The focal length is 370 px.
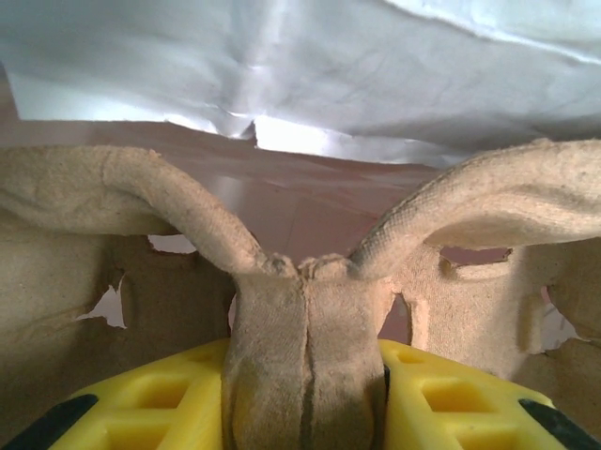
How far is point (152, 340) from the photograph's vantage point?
97 millimetres

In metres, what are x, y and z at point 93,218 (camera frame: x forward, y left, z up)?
(0.075, 0.043, 0.001)

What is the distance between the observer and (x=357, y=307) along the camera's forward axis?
68 millimetres

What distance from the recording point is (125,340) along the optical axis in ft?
0.324

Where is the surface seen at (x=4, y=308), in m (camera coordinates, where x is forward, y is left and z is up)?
(0.085, 0.070, -0.020)

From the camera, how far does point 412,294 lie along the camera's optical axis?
0.099 m

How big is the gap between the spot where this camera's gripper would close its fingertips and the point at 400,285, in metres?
0.032

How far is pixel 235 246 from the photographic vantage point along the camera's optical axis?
6.2cm

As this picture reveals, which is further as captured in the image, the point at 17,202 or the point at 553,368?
the point at 553,368

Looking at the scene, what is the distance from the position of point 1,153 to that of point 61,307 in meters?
0.045

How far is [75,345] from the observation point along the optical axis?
0.321 feet

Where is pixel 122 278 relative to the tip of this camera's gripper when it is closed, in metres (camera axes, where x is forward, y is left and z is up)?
(0.005, 0.049, 0.020)

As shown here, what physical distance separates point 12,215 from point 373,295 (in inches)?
3.07

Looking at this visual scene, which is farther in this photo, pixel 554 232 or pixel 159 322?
pixel 159 322

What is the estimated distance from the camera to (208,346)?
0.274ft

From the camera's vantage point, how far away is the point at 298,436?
0.065 m

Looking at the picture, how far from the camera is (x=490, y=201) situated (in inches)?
2.62

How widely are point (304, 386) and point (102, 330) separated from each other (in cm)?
6.6

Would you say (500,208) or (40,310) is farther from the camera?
(40,310)

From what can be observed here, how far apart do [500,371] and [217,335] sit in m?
0.084

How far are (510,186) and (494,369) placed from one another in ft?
0.230

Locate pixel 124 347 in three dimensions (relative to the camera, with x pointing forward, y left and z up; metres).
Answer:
(0.099, 0.048, -0.034)

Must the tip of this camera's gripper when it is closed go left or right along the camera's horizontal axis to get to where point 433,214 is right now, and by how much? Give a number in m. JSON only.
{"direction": "right", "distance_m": 0.021}

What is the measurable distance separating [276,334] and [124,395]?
29 mm
